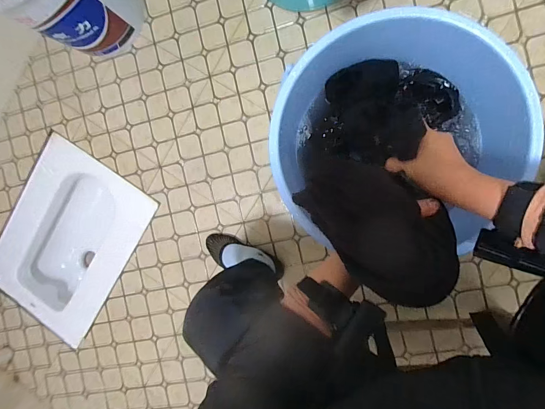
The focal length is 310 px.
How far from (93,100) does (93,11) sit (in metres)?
0.280

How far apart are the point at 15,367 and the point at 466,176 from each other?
1363mm

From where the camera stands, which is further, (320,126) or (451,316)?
(451,316)

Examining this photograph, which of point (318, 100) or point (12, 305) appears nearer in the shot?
point (318, 100)

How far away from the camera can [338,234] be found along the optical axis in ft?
1.225

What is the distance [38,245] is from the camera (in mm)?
1071

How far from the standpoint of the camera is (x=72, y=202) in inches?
43.71

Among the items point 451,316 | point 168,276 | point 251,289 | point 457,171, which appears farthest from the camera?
point 168,276

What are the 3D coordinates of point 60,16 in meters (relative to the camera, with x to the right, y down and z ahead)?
(-0.480, -0.426, 0.696)

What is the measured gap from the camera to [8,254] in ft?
3.388

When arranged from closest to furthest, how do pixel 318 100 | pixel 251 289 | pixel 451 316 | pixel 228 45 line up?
1. pixel 251 289
2. pixel 318 100
3. pixel 451 316
4. pixel 228 45

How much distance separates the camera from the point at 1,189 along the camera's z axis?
1066mm

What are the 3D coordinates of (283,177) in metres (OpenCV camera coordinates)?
(0.017, -0.044, 0.487)

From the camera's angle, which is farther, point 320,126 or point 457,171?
point 320,126

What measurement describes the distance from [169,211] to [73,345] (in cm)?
57.9

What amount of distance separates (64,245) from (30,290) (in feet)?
0.556

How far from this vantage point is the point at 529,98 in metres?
0.405

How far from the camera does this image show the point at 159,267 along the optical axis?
95.1cm

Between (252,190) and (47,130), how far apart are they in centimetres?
69.5

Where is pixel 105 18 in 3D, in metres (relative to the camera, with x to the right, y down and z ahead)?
(-0.425, -0.474, 0.782)

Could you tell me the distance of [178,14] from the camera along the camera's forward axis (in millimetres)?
874

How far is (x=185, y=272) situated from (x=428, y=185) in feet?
2.458

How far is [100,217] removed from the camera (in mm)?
1188
